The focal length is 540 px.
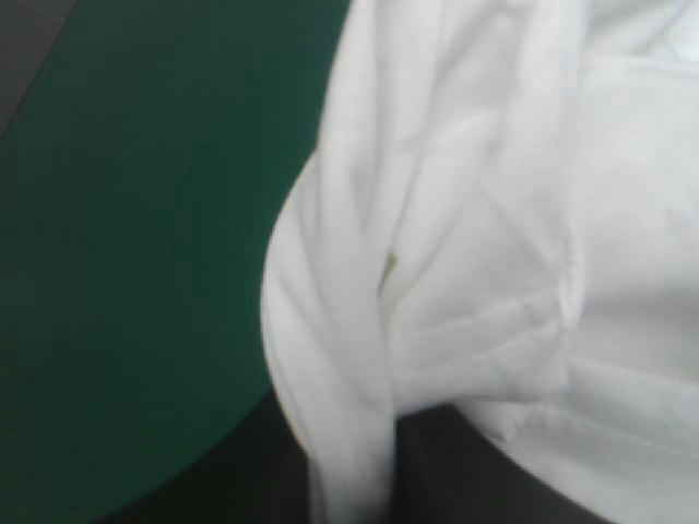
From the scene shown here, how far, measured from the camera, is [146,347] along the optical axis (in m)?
0.307

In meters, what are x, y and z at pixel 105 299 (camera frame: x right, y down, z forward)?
(-0.152, 0.040, 0.341)

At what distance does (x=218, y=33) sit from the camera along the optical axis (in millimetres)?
334

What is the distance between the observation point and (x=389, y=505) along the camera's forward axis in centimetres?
8.6

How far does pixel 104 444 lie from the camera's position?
31.0 cm

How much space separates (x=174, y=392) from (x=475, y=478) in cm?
24.7

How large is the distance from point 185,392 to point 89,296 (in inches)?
4.63

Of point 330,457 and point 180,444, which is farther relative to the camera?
point 180,444

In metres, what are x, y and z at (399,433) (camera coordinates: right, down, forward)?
(0.008, 0.031, 0.086)

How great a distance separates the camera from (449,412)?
3.45 inches

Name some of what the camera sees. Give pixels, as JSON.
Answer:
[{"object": "hem", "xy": [481, 362]}]

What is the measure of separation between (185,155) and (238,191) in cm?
6.0

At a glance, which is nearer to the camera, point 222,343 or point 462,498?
point 462,498

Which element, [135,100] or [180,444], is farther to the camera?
[135,100]

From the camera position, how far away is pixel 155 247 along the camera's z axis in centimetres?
32.4

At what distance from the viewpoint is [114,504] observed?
29.4cm

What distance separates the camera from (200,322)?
0.936 ft

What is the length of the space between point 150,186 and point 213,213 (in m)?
0.070
